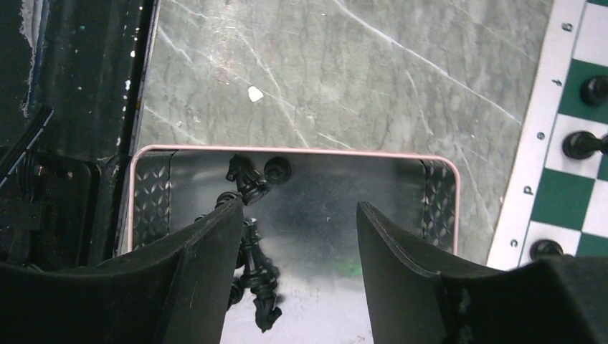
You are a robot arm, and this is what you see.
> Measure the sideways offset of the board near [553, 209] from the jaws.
Right: 0.172 m
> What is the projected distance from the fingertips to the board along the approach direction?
0.034 m
